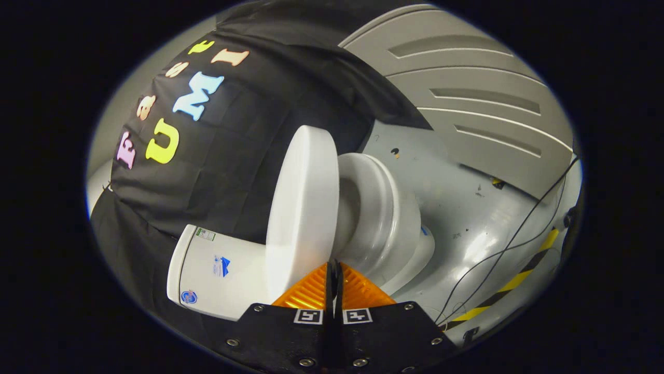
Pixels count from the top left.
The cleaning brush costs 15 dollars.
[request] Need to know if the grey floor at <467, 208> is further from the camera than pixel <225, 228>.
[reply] no
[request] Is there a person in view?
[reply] No, there is no person in view.
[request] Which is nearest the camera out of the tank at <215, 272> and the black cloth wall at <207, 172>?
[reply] tank
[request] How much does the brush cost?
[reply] The brush costs 15 dollars.
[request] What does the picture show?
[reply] A fisheye view from a gripper shows a white toilet on a grey floor, in front of a black cloth with colourful letters on it.
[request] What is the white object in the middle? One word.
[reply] Toilet
